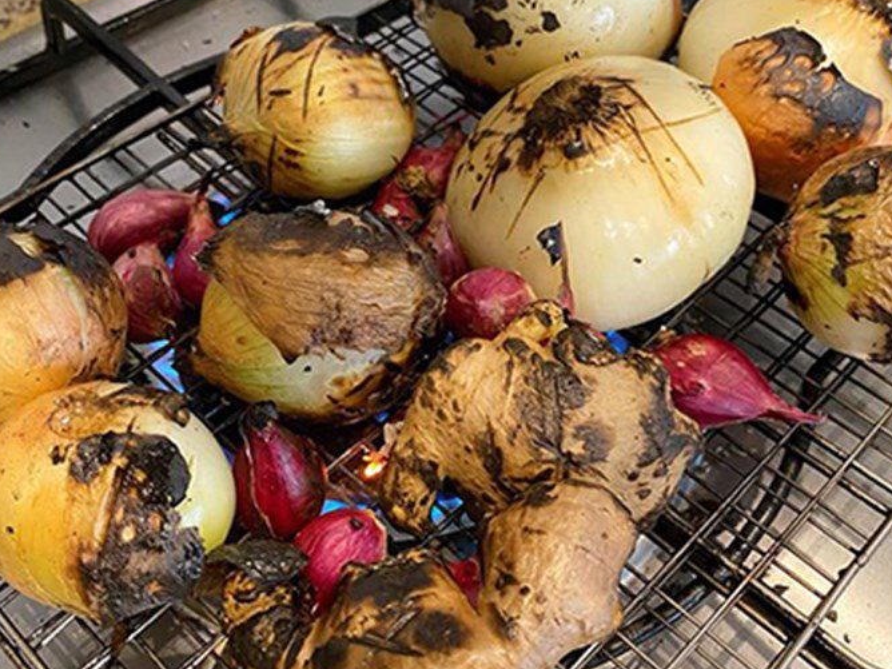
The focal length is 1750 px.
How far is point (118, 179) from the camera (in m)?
0.57
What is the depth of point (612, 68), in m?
0.49
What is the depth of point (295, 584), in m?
0.43
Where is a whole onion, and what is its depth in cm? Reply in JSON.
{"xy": [605, 187], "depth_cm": 47.0}
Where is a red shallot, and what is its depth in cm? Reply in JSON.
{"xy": [721, 383], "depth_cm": 47.4}
